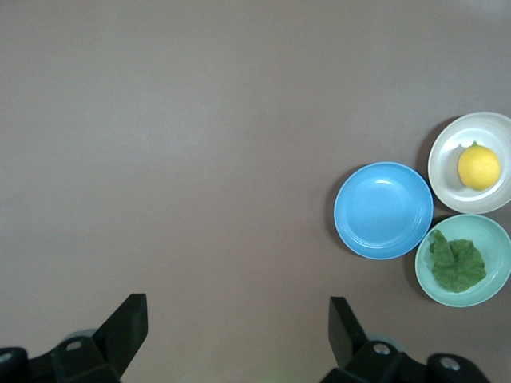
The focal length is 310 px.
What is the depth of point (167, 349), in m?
0.69
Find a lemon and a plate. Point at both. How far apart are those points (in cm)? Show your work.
Lemon: at (477, 163), depth ~ 56.5 cm
Plate: at (384, 203), depth ~ 62.3 cm
Gap across the image ~ 16.7 cm
Depth gap = 62.3 - 56.5 = 5.8 cm
Straight-line distance = sqrt(gap across the image**2 + depth gap**2) = sqrt(16.7**2 + 5.8**2) = 17.7 cm
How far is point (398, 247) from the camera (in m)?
0.62
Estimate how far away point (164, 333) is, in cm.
68.2
